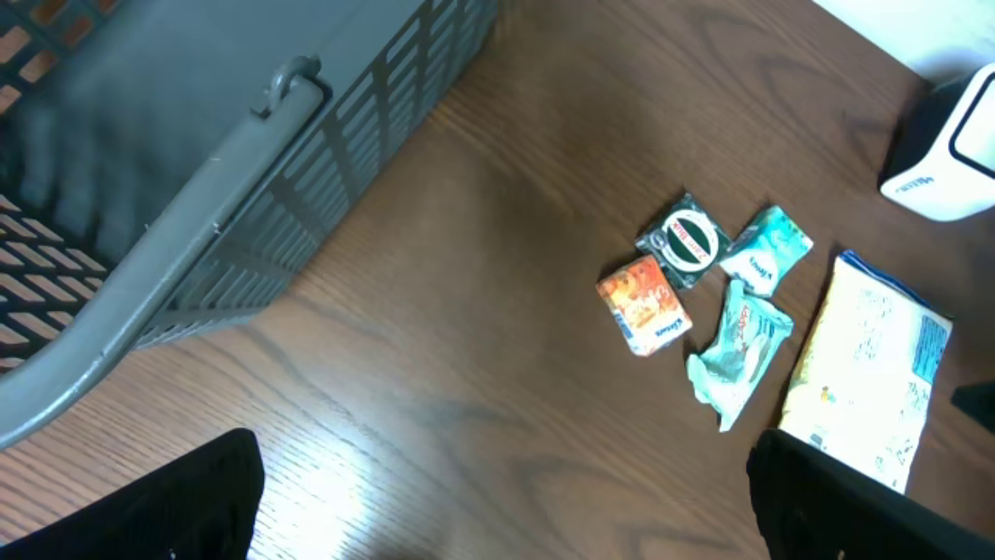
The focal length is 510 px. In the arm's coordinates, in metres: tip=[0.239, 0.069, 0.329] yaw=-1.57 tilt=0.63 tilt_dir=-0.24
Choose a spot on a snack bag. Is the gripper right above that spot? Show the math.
Snack bag: at (638, 293)
Spot straight below the gripper: (430, 378)
Error right in the image ≈ 0.172 m
Error up in the image ≈ 0.075 m
Image right, in the arm's axes = (cos(yaw), sin(yaw)) = (cos(-1.57), sin(-1.57)) = (0.001, -1.000)
Image up, in the arm's axes = (-sin(yaw), cos(yaw)) = (1.000, 0.001)
Move = error right × image right + error up × image up = 0.172 × (0.001, -1.000) + 0.075 × (1.000, 0.001) = (0.075, -0.172) m
Target = tip + move = (0.239, 0.069) + (0.075, -0.172) = (0.314, -0.103) m
Length of the move = √(0.075² + (-0.172)²) = 0.188 m
Lined up (within 0.02 m)? 0.188 ≥ 0.02, so no
